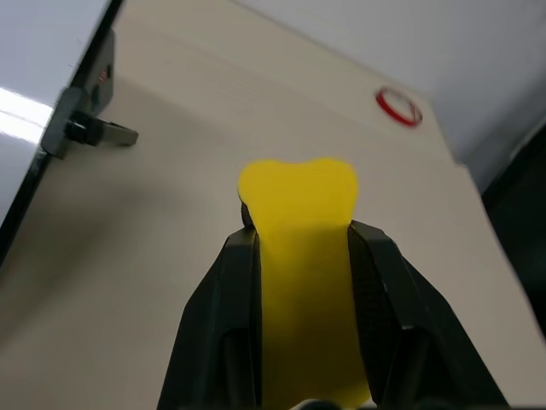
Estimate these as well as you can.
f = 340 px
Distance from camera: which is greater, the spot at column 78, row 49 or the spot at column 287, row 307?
the spot at column 78, row 49
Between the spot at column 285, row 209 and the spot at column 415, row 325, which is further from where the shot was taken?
the spot at column 285, row 209
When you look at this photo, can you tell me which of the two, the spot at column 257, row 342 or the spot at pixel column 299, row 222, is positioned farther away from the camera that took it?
the spot at pixel column 299, row 222
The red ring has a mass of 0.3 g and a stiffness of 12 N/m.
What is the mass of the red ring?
The red ring has a mass of 0.3 g.
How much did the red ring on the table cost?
Can't tell from the photo.
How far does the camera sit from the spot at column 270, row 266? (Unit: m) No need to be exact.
0.09 meters
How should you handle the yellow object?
Keep a steady, gentle grip on it and move slowly so it doesn't slip.
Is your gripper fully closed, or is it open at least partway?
Open at least partway.
